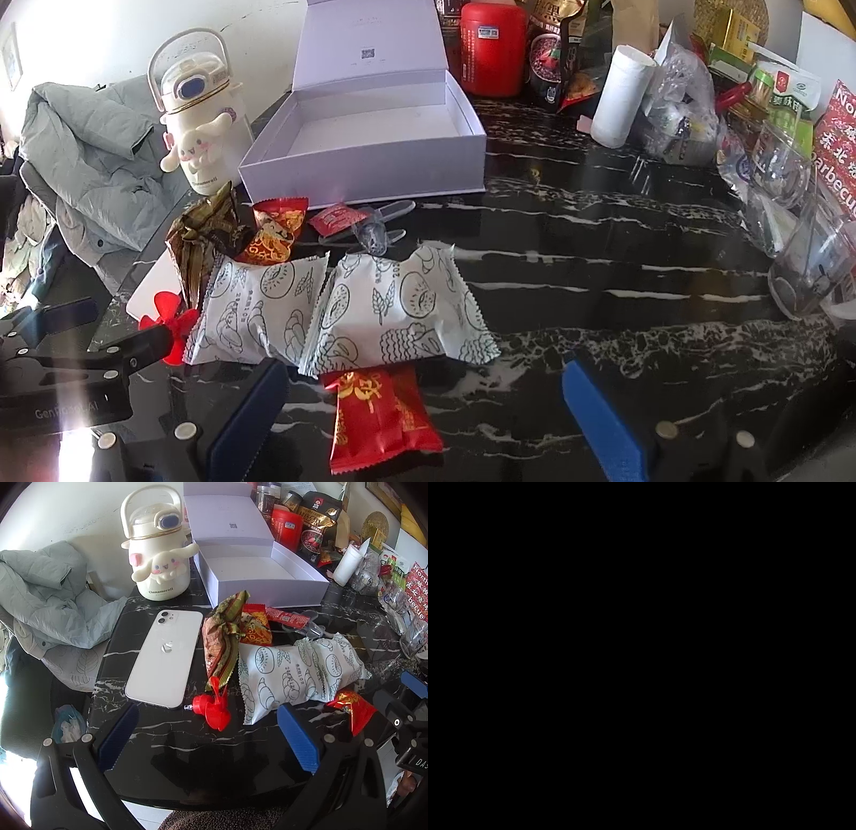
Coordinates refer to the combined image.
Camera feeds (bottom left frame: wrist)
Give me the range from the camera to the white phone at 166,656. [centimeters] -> 19.8 cm.
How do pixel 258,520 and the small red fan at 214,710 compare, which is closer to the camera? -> The small red fan at 214,710.
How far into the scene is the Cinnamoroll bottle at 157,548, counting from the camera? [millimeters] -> 183 mm.
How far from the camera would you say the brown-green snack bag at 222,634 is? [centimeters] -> 14.6 cm.
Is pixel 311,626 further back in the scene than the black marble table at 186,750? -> Yep.
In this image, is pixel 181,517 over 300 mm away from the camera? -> Nope.
